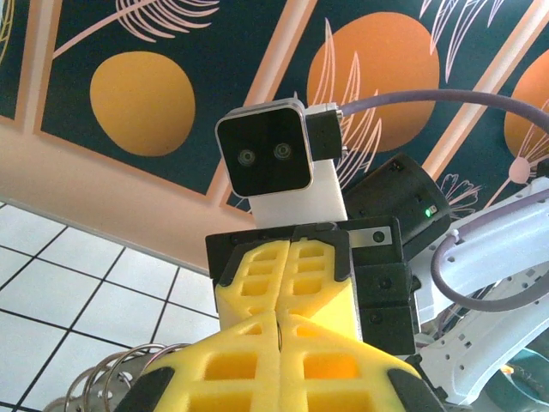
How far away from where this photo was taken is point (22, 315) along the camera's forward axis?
1.346 feet

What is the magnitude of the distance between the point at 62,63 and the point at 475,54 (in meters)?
0.679

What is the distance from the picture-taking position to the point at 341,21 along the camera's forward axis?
1.737ft

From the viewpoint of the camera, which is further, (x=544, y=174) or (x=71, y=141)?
(x=71, y=141)

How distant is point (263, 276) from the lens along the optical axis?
12.7 cm

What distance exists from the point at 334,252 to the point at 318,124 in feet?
0.215

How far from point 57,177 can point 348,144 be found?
1.784 feet

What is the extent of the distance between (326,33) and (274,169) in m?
0.459

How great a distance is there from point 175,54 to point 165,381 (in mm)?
576

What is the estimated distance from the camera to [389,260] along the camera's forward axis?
0.565ft

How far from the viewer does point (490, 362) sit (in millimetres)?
381

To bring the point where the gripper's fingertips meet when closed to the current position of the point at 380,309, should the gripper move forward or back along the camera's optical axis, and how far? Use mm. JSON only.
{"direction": "forward", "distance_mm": 73}

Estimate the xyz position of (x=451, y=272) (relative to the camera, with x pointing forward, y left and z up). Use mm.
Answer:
(286, -151, -55)

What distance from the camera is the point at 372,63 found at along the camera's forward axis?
0.558 meters

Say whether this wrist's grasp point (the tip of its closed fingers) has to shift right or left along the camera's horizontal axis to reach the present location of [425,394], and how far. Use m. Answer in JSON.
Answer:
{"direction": "right", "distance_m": 0.024}

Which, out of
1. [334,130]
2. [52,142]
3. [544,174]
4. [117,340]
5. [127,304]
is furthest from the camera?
[52,142]

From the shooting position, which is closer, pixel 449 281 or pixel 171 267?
pixel 449 281

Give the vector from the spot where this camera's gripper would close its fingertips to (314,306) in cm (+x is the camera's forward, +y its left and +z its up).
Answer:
(1.0, -1.1, 0.4)

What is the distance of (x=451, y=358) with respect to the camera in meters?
0.401

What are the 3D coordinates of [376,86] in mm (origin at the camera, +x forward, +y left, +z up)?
(575, -176, 207)

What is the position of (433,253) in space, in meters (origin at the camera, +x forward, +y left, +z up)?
(0.286, -0.136, -0.039)

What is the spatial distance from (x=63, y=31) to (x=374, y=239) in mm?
593

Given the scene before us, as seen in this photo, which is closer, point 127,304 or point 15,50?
point 127,304

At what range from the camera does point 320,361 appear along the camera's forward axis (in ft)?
0.237

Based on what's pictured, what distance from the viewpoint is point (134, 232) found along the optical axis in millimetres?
680

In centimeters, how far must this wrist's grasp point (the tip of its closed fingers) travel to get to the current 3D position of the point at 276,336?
1.7

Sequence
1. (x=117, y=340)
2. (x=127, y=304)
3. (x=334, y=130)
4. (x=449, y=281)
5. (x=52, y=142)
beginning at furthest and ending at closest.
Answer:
(x=52, y=142), (x=127, y=304), (x=117, y=340), (x=449, y=281), (x=334, y=130)
